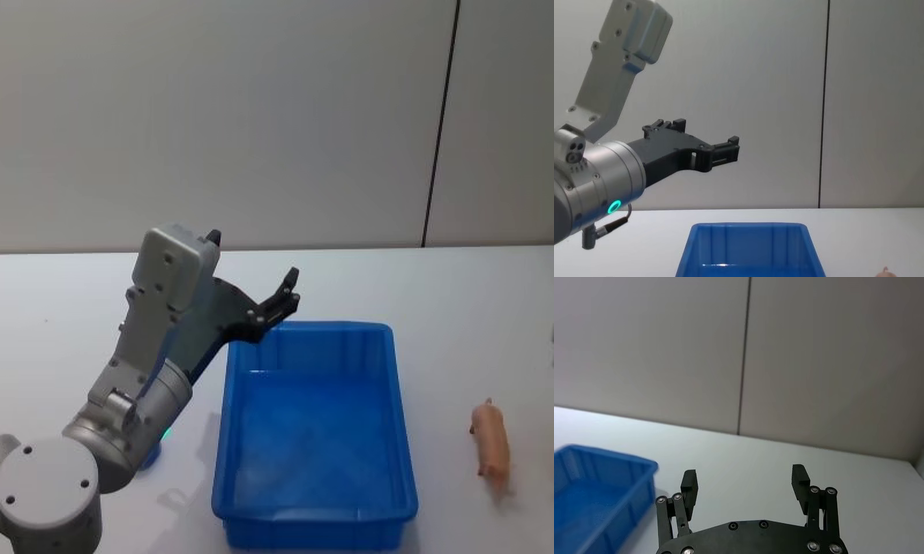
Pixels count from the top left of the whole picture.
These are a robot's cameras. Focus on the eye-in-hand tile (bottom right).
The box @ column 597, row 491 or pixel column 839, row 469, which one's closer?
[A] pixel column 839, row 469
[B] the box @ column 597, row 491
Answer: B
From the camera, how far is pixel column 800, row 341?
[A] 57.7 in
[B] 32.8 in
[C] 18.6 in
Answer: C
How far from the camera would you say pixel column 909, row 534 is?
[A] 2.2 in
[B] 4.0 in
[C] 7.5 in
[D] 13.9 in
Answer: D
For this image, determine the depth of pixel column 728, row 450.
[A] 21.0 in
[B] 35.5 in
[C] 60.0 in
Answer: A
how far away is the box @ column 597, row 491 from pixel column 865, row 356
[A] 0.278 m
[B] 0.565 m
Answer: B
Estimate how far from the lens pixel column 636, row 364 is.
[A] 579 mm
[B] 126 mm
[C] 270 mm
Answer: A
